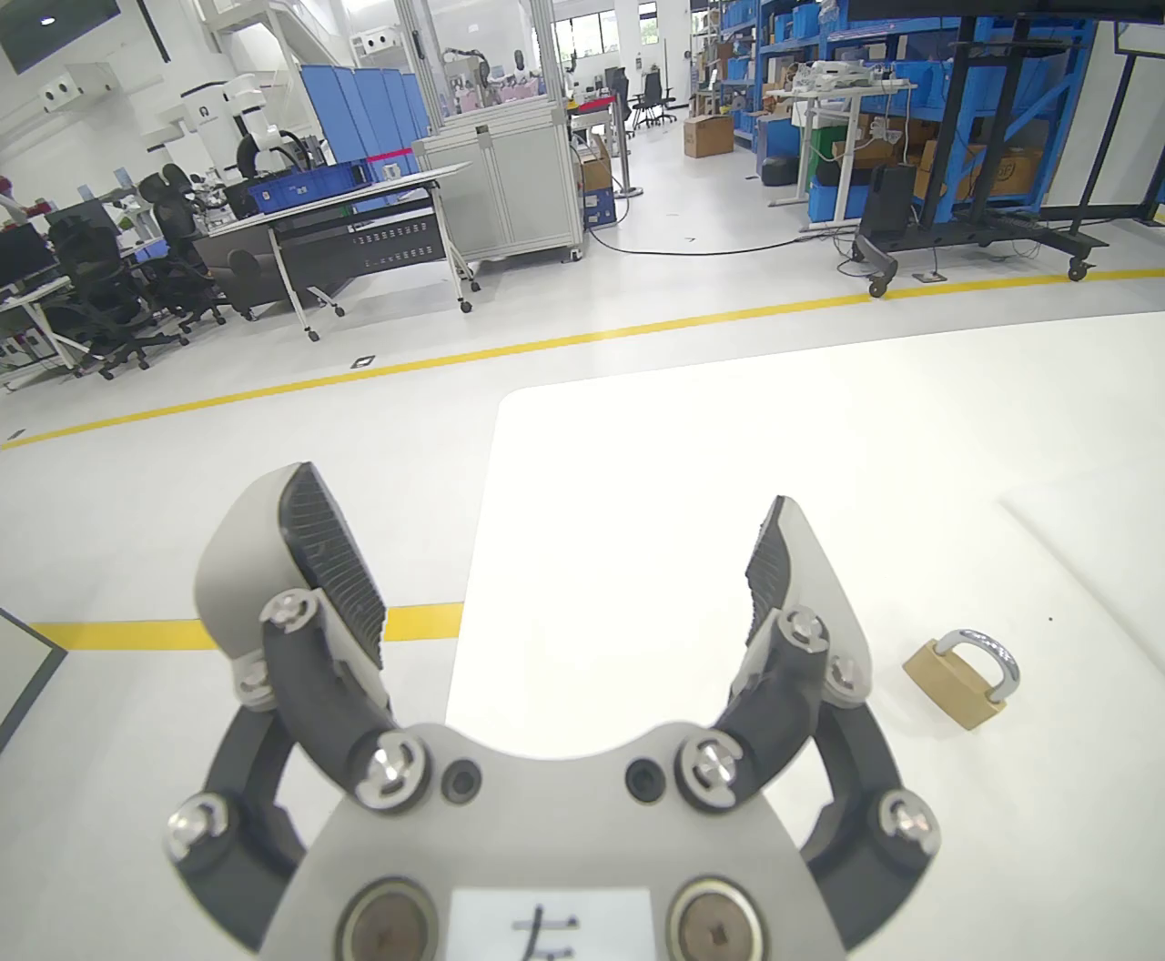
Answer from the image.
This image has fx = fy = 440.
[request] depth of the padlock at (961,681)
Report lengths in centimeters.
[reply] ~22 centimetres
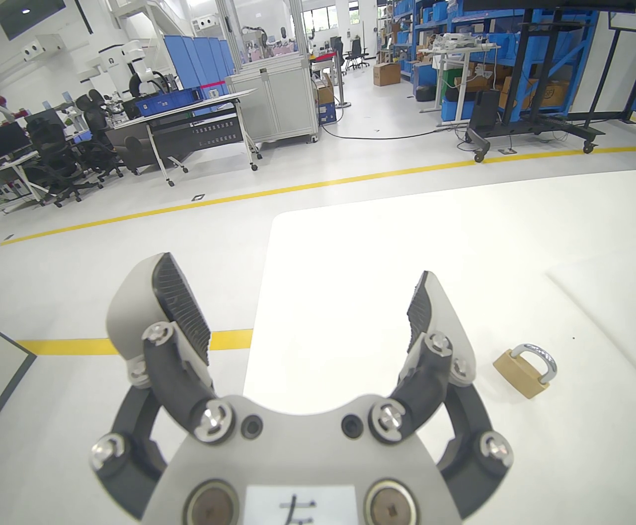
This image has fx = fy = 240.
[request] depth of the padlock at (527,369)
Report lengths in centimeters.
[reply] ~22 centimetres
